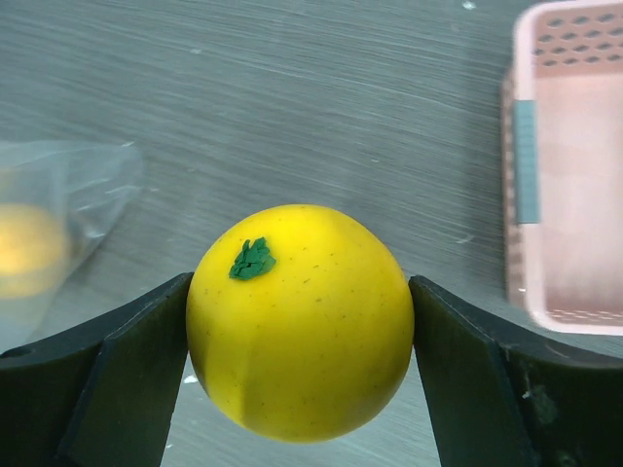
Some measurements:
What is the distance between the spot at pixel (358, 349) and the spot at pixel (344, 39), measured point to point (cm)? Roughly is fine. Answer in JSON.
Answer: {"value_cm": 34}
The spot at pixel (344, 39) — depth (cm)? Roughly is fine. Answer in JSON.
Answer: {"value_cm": 36}
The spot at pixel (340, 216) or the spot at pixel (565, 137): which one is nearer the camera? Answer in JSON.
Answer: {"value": "spot at pixel (340, 216)"}
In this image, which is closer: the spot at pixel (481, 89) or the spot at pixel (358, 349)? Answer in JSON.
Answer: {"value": "spot at pixel (358, 349)"}
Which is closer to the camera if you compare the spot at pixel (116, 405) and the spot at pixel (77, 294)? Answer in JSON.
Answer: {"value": "spot at pixel (116, 405)"}
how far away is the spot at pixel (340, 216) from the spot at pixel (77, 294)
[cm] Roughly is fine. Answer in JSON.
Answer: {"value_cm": 36}
